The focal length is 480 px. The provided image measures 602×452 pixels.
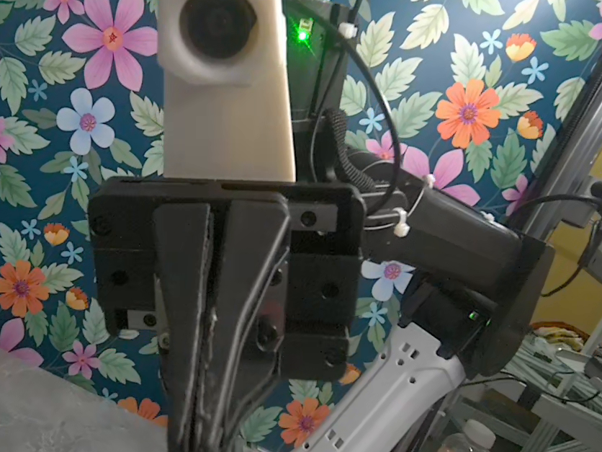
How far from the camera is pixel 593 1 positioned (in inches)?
29.26

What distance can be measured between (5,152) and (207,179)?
621 millimetres

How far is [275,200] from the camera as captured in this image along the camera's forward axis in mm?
173

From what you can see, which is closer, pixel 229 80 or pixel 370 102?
pixel 229 80

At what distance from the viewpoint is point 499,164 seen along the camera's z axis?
0.77m

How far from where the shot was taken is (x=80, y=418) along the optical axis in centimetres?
60.8

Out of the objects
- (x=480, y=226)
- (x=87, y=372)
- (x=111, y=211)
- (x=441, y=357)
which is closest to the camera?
(x=111, y=211)

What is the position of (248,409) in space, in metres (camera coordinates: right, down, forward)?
(-0.018, 0.054, 0.152)

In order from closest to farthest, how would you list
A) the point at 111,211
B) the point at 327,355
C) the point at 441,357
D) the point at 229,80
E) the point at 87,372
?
the point at 229,80 → the point at 111,211 → the point at 327,355 → the point at 441,357 → the point at 87,372

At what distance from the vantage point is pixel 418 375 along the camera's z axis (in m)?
0.47

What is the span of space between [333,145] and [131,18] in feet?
1.67

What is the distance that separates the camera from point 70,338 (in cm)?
71.6

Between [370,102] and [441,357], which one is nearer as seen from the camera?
[441,357]

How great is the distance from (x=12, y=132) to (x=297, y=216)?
64.2 cm

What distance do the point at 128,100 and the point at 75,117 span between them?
8.2 cm

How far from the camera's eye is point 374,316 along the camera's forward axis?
786 mm

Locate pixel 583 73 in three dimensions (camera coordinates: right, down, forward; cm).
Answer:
(37.7, -19.6, 76.1)

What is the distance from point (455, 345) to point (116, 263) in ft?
1.22

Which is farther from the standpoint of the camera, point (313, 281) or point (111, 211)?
point (313, 281)

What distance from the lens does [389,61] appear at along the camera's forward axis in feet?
2.35

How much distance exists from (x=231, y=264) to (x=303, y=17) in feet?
0.46

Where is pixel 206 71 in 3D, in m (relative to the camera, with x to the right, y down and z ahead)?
(-0.030, -0.044, 0.145)

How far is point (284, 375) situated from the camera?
7.49 inches
